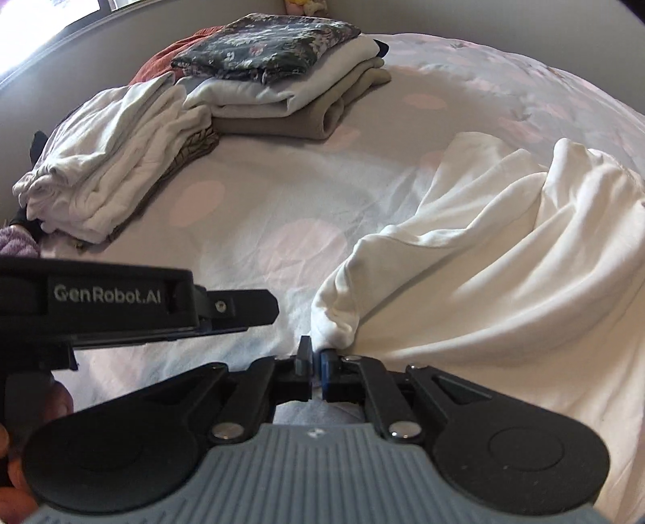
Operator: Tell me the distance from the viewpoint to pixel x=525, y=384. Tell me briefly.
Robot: I'd say 142 millimetres.
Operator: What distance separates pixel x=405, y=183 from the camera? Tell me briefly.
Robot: 275 millimetres, roughly.
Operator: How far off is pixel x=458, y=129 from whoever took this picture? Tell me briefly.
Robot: I'd estimate 325 millimetres.
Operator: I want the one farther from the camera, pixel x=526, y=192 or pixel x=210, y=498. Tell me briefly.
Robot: Pixel x=526, y=192, it's more distant.
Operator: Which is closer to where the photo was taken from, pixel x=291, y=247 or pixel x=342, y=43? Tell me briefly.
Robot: Pretty sure it's pixel x=291, y=247.
